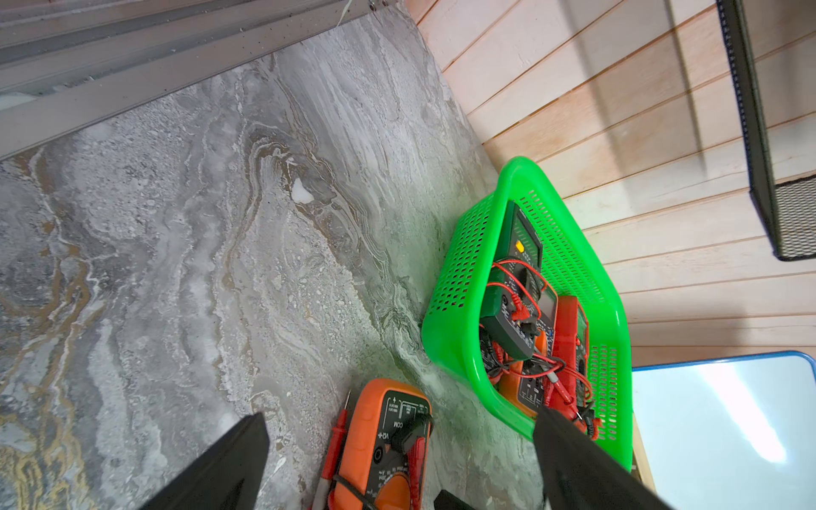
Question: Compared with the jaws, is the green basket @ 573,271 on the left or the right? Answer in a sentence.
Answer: Relative to the gripper, the green basket @ 573,271 is on the right.

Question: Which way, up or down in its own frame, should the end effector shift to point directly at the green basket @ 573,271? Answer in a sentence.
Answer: In the gripper's own frame, the vertical direction toward the green basket @ 573,271 is down.

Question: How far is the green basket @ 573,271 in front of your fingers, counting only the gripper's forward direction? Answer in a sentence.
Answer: The green basket @ 573,271 lies ahead of the gripper tips, along the gripper axis, by 12.2 inches.

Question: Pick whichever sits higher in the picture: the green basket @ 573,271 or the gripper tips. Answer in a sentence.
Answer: The green basket @ 573,271 is higher in the picture.

